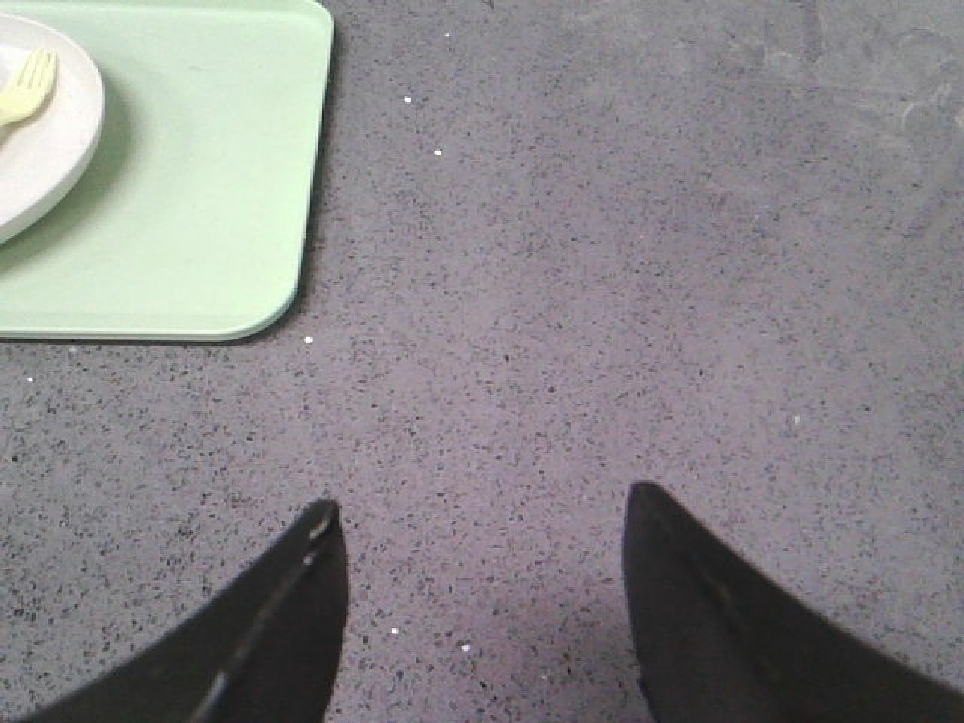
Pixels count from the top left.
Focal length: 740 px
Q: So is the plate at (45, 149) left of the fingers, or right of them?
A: left
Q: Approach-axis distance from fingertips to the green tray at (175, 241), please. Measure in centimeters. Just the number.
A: 27.6
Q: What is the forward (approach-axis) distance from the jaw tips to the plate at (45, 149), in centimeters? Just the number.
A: 32.2
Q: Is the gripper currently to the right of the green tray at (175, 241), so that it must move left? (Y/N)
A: Y
